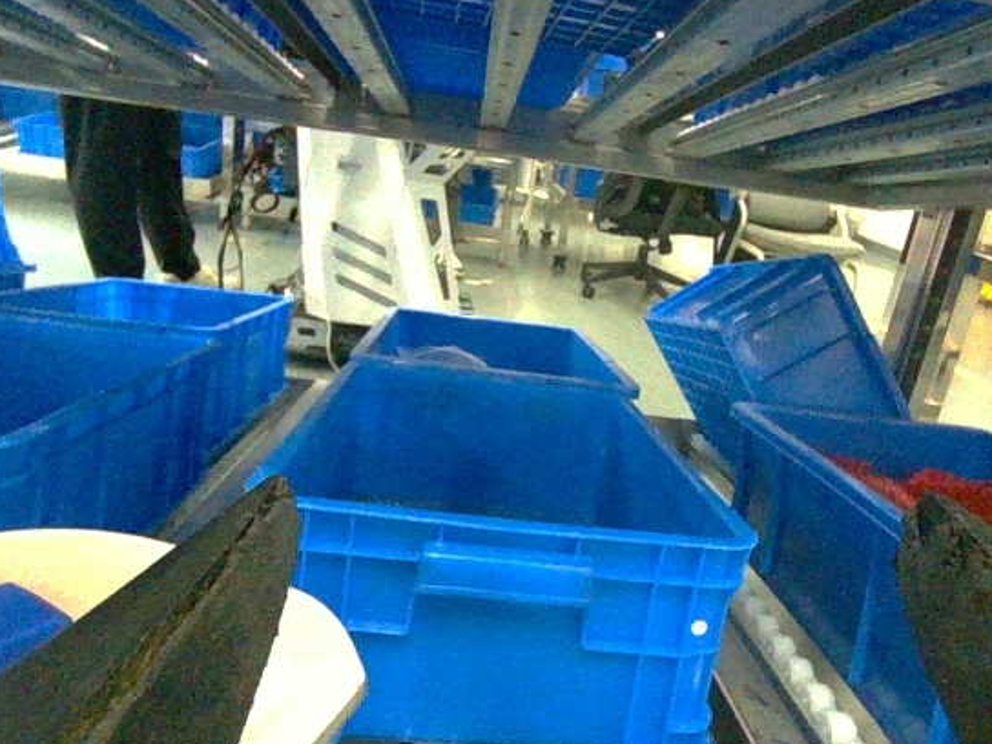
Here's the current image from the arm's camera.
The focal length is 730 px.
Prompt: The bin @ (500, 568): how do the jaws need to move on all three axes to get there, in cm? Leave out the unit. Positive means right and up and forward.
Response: [-3.0, -25.8, 22.9]

